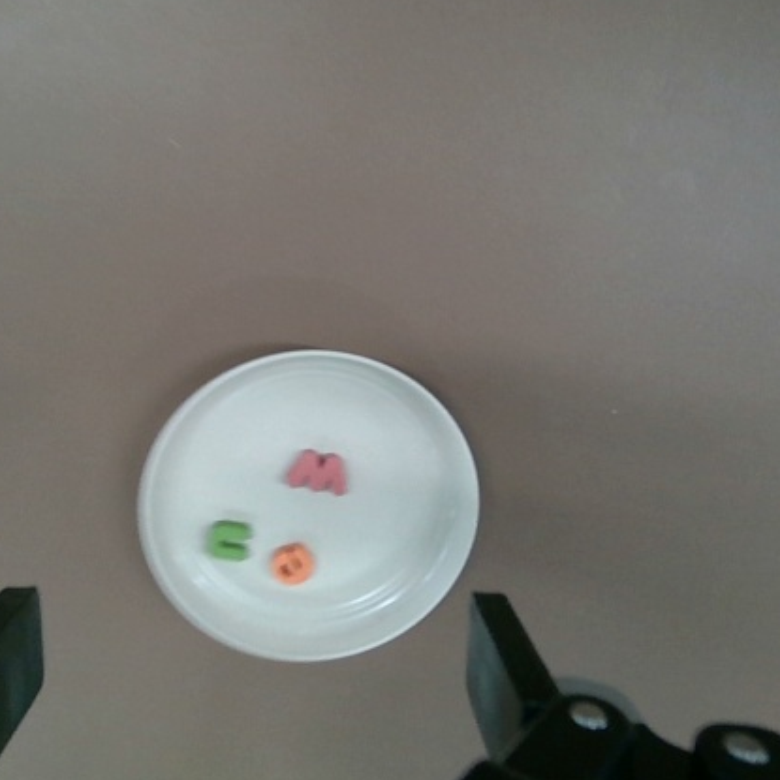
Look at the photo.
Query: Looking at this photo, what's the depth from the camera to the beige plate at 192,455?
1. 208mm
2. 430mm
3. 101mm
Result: 2.
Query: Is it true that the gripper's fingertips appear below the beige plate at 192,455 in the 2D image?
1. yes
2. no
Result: 1.
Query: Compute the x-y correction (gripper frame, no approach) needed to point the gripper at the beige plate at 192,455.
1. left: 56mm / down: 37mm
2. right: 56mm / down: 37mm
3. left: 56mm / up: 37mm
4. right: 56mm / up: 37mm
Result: 1.
